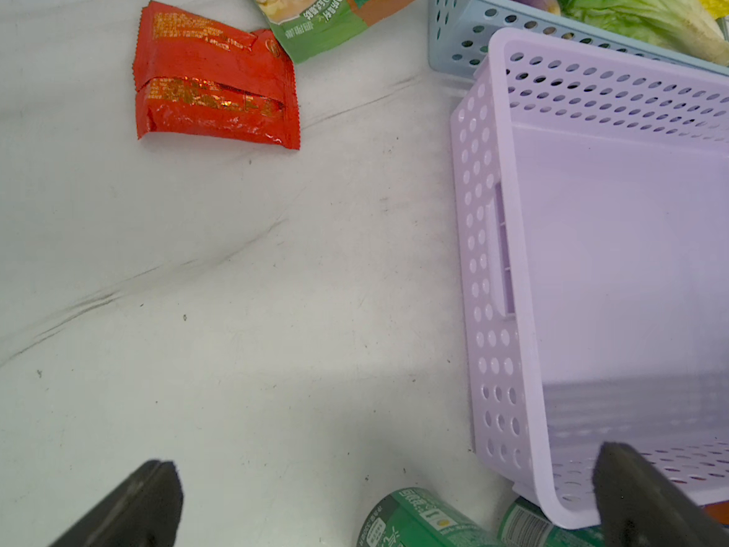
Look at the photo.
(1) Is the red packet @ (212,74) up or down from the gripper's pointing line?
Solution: up
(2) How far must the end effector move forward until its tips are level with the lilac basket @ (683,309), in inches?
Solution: 8.9 inches
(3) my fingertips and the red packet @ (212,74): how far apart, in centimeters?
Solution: 23.0 centimeters
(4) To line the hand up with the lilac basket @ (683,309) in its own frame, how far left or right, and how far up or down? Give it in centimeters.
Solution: 27.4 centimeters to the right, then 12.2 centimeters down
